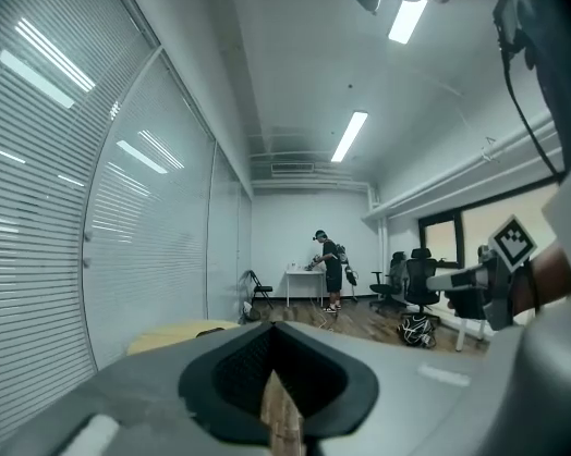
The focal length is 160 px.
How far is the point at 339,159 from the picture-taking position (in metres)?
3.342

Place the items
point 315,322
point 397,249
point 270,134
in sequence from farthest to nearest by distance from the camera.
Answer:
1. point 397,249
2. point 270,134
3. point 315,322

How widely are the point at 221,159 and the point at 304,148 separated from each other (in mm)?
2190

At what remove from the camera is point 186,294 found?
1197 mm

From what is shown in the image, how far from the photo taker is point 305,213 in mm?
4234

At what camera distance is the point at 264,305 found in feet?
11.370

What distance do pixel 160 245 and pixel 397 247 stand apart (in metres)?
4.543

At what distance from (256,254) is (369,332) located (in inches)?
114.21

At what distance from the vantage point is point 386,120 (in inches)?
101.19

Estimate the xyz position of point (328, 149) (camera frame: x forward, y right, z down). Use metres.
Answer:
(3.582, 0.998, -1.789)

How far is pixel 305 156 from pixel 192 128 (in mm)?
3006

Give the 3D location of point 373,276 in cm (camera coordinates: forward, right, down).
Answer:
(417.5, 241.1, 130.4)

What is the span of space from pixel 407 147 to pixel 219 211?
12.766 ft

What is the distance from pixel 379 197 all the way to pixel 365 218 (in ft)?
2.219

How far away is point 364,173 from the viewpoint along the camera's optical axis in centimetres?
422.2

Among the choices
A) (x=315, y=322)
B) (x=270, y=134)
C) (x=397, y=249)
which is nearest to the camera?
(x=315, y=322)

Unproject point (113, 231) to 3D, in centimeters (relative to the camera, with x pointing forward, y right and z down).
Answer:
(53.6, -79.3, 0.3)

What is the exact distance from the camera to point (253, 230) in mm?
4057

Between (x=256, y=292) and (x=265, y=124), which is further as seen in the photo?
(x=256, y=292)

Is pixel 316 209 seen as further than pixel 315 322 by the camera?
Yes

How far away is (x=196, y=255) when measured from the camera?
55.48 inches

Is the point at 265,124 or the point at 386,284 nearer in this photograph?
the point at 265,124

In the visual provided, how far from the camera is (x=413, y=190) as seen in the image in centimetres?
272.3
